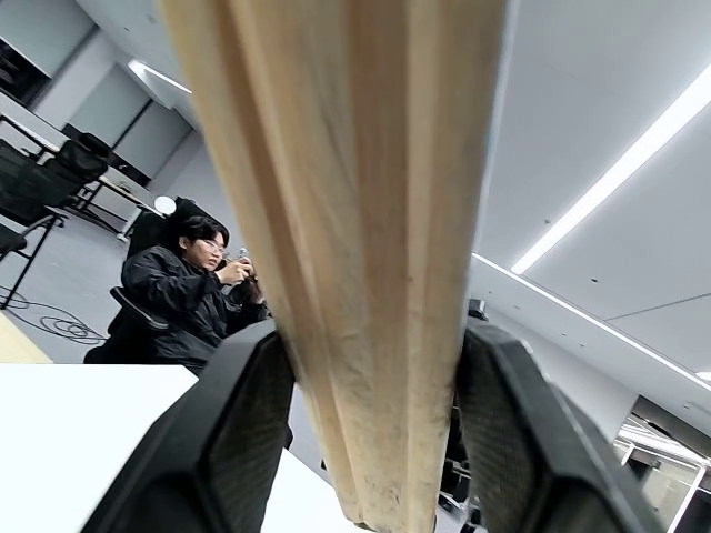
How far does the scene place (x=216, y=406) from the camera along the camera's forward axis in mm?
61

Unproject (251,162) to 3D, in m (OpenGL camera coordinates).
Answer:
(-0.019, 0.022, -0.056)

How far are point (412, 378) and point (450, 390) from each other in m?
0.012

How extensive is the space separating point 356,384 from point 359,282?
3.0 cm

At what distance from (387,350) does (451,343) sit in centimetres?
1.4

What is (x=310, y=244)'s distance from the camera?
6.1cm

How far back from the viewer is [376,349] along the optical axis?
73 mm

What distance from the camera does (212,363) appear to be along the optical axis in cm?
7.1

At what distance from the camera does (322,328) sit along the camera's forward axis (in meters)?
0.072

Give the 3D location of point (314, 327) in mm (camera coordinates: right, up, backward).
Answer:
(-11, -7, -72)

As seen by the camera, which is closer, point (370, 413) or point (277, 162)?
point (277, 162)

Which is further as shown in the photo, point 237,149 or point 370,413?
point 370,413

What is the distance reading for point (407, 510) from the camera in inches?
4.60

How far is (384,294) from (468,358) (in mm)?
30

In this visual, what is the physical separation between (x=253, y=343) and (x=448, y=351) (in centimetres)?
4.3

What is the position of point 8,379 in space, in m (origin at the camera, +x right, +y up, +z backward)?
(-0.422, -0.100, -0.389)

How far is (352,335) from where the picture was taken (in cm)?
7.1

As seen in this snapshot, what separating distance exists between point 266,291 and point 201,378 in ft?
0.069

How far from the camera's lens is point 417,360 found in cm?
7.4

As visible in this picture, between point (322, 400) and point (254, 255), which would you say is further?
point (322, 400)

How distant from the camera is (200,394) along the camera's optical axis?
63 mm
